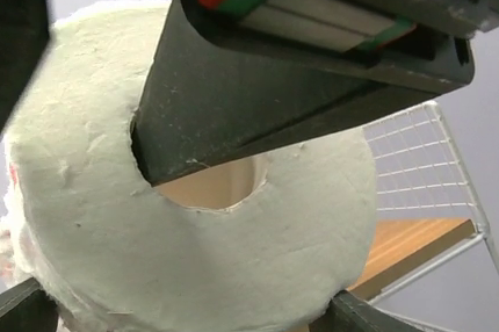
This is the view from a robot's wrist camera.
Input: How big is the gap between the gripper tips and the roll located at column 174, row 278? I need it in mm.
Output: roughly 39 mm
